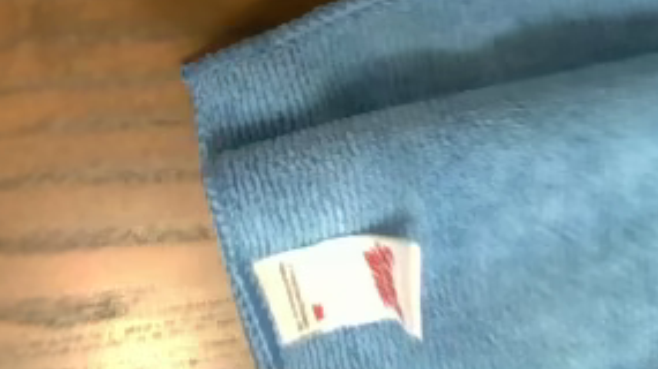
**Does pixel (232, 169) sit beyond the 90 mm mark from the camera? True or false?**
True

**What's the distance to pixel (485, 291) from the camera position (millimetres)? A rough figure will do.**
177

**Does pixel (555, 241) lie beyond 100 mm of the camera? True or false?**
True

**camera to pixel (289, 215) distance pls
I need it in millimetres. A rough figure will do.**
163

**Roughly how far is pixel (289, 215) from pixel (555, 241) in the actual scene (millimetres)? A rough figure will do.**
59

**What's the spatial distance between pixel (35, 310) and pixel (485, 291) (millimetres)? A rough figure will do.**
108

**Compute the depth of pixel (35, 310) in camera coordinates. I need it in millimetres. A rough figure will do.**
180

